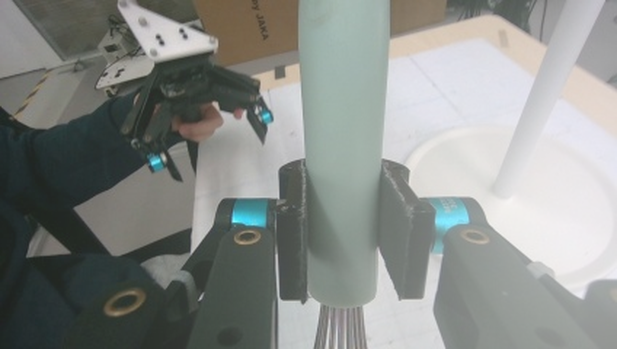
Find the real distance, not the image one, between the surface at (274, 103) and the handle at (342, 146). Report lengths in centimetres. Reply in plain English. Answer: I get 46 centimetres.
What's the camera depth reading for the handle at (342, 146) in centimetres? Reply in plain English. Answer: That's 8 centimetres.
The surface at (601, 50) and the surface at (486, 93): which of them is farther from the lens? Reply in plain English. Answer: That would be the surface at (601, 50).
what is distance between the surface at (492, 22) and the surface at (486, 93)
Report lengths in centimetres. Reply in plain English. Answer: I get 26 centimetres.
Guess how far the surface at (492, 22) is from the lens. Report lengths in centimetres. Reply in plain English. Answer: 60 centimetres.
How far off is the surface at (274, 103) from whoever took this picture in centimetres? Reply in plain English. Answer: Estimated at 52 centimetres.
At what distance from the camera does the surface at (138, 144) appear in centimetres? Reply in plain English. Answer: Approximately 30 centimetres.
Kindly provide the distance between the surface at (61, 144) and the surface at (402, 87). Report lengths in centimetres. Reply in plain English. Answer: It's about 50 centimetres.
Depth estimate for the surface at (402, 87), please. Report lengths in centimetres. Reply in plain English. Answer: Depth: 49 centimetres.
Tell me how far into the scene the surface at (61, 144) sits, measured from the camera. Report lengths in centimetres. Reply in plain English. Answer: The surface at (61, 144) sits about 44 centimetres away.
